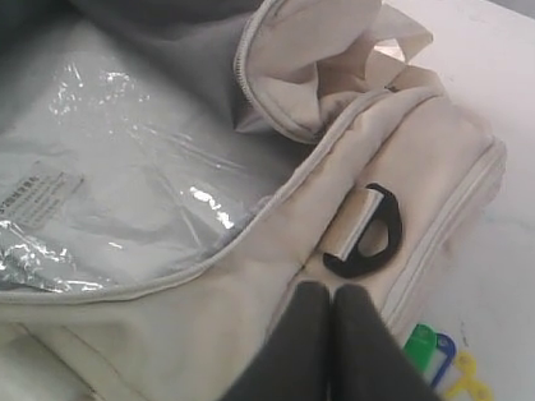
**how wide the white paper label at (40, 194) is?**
Around 40 mm across.

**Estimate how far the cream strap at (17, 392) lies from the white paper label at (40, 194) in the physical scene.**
Roughly 146 mm.

